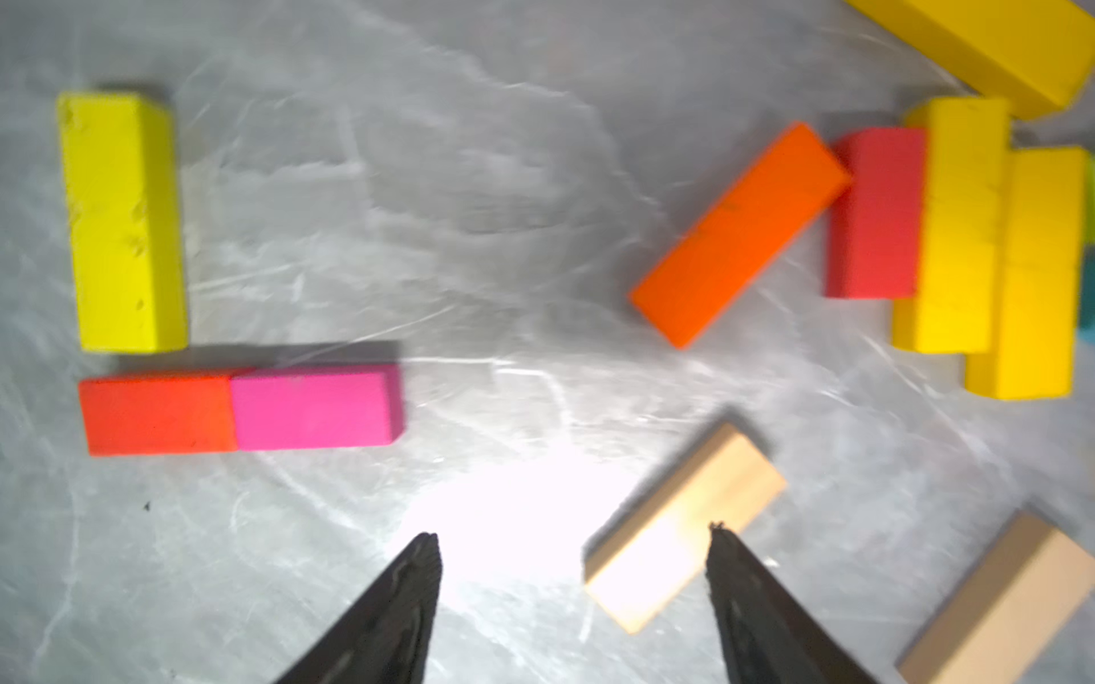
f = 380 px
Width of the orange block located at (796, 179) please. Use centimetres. Roughly 2.9 centimetres.
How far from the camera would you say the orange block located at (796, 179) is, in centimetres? Roughly 14.4 centimetres.
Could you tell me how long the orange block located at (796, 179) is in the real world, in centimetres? Roughly 8.8 centimetres.
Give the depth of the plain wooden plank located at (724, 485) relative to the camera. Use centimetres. Roughly 15.5 centimetres.
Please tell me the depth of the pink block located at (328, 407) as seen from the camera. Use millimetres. Roughly 150 millimetres.
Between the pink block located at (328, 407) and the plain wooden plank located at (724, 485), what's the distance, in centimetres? Roughly 16.0 centimetres.
